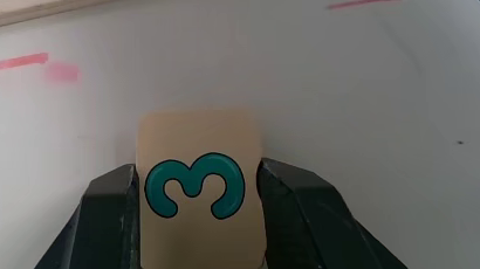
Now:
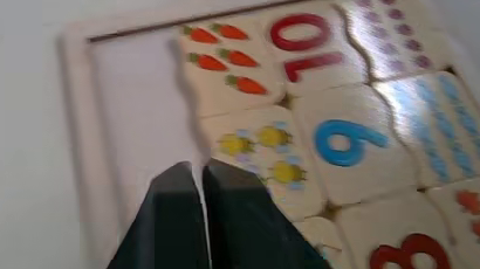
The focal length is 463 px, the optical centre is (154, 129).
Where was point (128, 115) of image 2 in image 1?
out of view
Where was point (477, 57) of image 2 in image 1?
out of view
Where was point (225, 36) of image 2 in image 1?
out of view
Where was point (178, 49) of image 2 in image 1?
out of view
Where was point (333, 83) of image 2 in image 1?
out of view
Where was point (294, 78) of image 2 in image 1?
out of view
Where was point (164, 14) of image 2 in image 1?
out of view
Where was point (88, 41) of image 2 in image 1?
out of view
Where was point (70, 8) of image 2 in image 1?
out of view
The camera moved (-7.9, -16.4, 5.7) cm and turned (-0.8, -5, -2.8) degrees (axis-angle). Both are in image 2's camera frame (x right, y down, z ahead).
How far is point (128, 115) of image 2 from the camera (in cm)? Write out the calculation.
Same point in image 1: out of view, so can't triangulate
Depth: about 14.4 cm
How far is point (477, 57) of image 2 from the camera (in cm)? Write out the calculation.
Same point in image 1: out of view, so can't triangulate
Depth: about 15.1 cm
